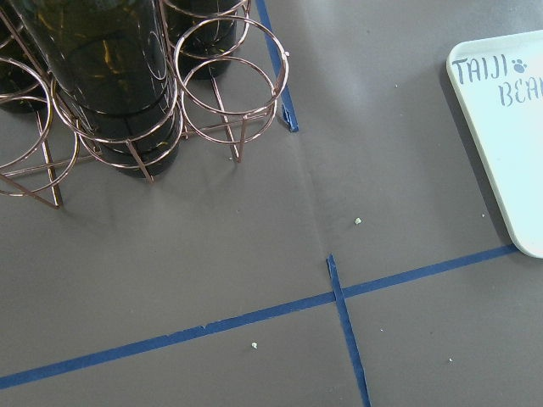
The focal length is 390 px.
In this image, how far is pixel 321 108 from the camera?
43.6 centimetres

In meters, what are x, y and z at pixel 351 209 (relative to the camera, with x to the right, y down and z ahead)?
(0.084, 0.003, 0.415)

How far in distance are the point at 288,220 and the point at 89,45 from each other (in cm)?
24.5

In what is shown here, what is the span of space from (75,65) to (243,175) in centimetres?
20.5

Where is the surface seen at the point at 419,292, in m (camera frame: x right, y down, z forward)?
(0.152, 0.089, 0.408)

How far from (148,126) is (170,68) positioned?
0.046m

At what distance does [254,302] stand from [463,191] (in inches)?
10.37

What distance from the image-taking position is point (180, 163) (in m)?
0.396

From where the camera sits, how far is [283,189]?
408 millimetres

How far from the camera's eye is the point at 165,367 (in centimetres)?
35.3

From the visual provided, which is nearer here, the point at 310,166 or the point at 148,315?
the point at 148,315

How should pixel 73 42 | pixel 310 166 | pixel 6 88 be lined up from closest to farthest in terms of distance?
pixel 73 42 → pixel 6 88 → pixel 310 166

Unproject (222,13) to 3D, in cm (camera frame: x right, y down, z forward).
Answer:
(-4.0, -15.5, 31.9)

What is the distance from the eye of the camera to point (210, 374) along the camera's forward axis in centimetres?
35.8

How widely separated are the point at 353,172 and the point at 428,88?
5.74 inches

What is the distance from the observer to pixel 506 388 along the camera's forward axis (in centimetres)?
40.0

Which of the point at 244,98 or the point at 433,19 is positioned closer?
the point at 244,98

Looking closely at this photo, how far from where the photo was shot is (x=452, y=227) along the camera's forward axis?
430 millimetres

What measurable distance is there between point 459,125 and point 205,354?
0.374 meters

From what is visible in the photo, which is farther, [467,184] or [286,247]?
[467,184]

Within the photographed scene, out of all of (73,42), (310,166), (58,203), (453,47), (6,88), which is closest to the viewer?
(73,42)

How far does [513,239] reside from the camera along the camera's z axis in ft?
1.420

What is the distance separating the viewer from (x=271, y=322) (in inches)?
14.83
